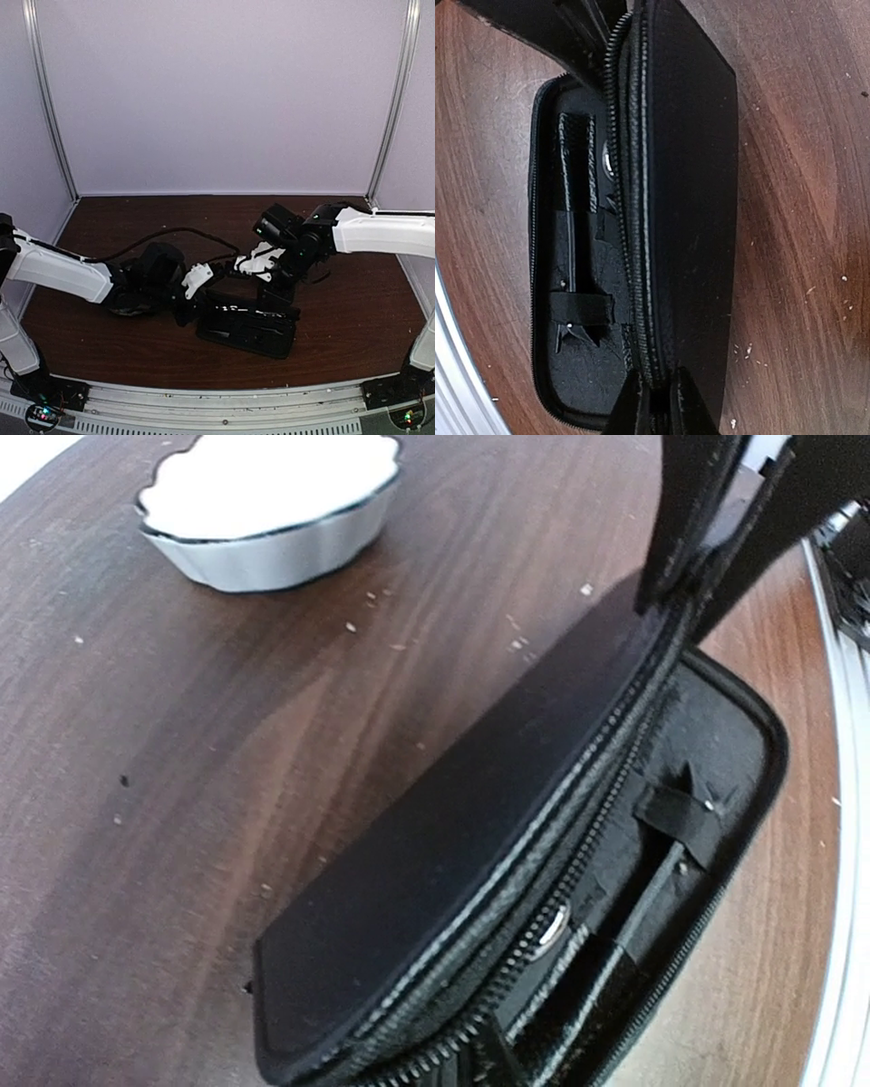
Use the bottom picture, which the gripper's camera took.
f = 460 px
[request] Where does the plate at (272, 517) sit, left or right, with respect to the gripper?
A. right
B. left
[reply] B. left
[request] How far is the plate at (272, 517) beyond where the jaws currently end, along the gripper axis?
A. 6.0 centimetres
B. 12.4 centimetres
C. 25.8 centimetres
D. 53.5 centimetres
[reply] B. 12.4 centimetres
